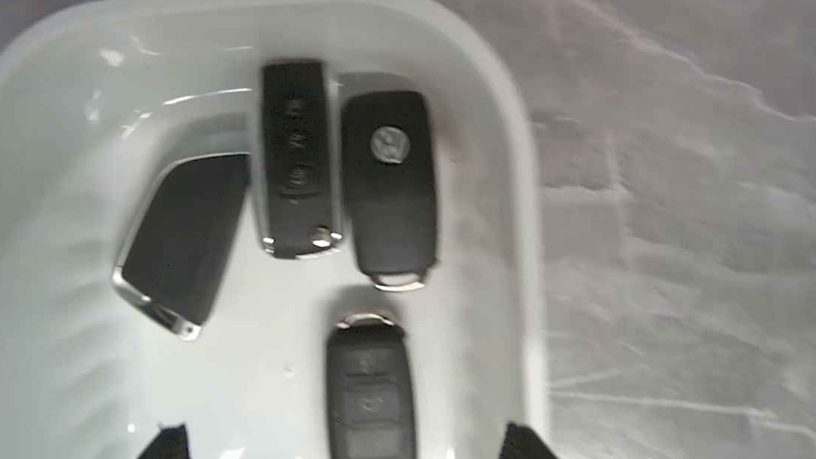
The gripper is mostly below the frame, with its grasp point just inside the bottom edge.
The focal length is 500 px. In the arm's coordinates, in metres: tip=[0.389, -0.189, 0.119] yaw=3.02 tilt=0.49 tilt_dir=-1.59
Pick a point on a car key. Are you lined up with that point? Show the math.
Car key: pixel (371, 387)
Spot straight below the gripper: (370, 312)
Gap right in the picture ≈ 0.001 m
Gap up in the picture ≈ -0.023 m
Picture right, in the arm's axes = (cos(yaw), sin(yaw)) = (cos(3.02), sin(3.02)) = (-0.993, 0.121)
Picture up, in the arm's axes = (-sin(yaw), cos(yaw)) = (-0.121, -0.993)
Move = gap right · picture right + gap up · picture up = 0.001 · (-0.993, 0.121) + (-0.023) · (-0.121, -0.993) = (0.002, 0.023) m
Target = tip + move = (0.389, -0.189) + (0.002, 0.023) = (0.391, -0.166) m
Distance to move = √(0.002² + 0.023²) = 0.023 m
Lined up (within 0.02 m)? 0.023 ≥ 0.02, so no
